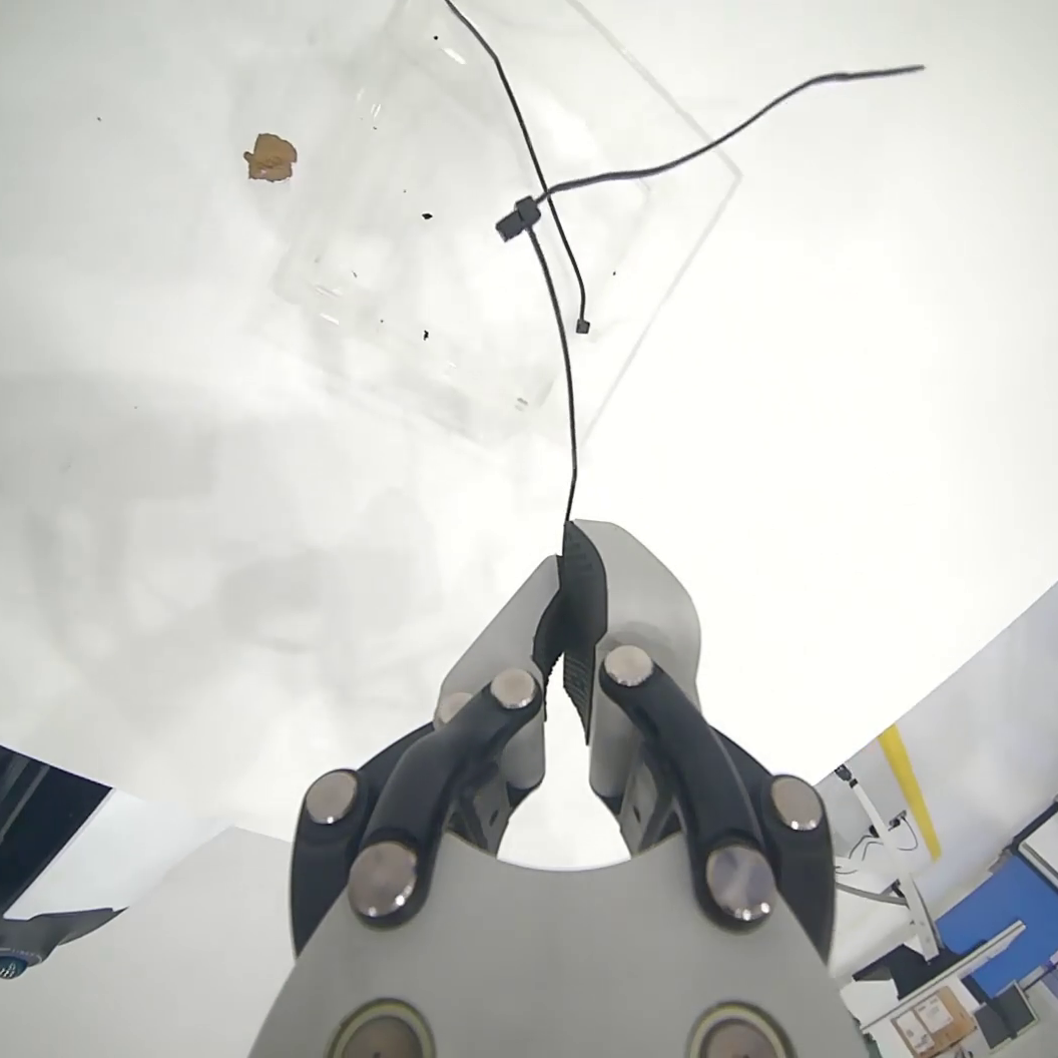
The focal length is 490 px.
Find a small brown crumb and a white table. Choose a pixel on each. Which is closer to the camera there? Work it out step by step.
Small brown crumb: pixel (274, 155), depth ≈ 13.7 cm
White table: pixel (855, 401), depth ≈ 25.8 cm
Compare the depths: 13.7 < 25.8
Closer: small brown crumb
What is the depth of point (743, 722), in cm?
36.2
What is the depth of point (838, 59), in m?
0.177
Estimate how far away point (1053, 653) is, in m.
2.589
